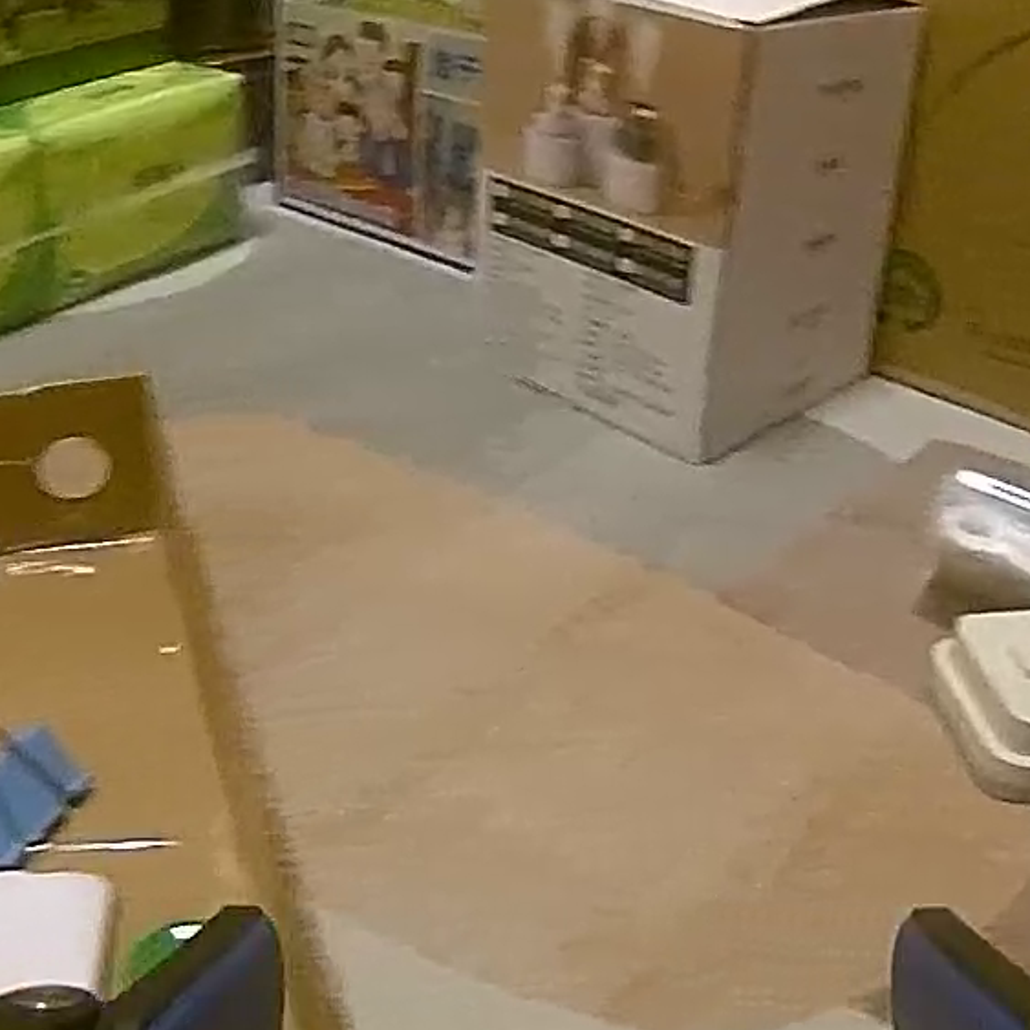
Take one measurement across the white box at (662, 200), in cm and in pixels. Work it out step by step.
Real size: about 17.4 cm
Opposite edges: (488, 173), (888, 235)
Size in the image = sqrt((888 - 488)^2 + (235 - 173)^2) = 405 px
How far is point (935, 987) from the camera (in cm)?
12.4
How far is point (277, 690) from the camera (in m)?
0.410
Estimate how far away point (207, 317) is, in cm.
62.5
